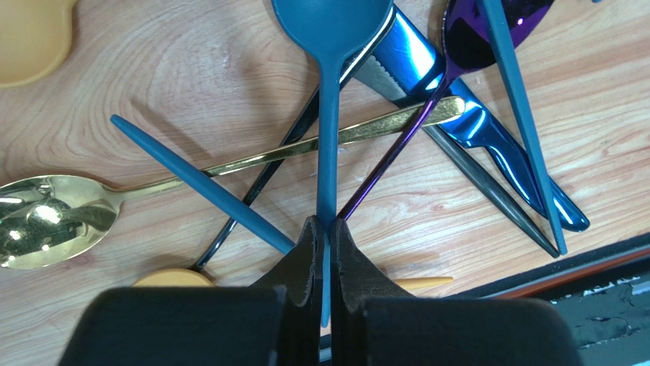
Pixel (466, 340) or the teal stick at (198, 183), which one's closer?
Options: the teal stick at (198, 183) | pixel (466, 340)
pixel (466, 340)
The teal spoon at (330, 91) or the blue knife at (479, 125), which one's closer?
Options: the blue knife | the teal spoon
the teal spoon
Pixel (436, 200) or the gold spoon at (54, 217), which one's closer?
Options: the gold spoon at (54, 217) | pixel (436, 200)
the gold spoon at (54, 217)
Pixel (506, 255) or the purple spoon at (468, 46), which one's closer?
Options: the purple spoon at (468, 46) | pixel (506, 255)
the purple spoon at (468, 46)
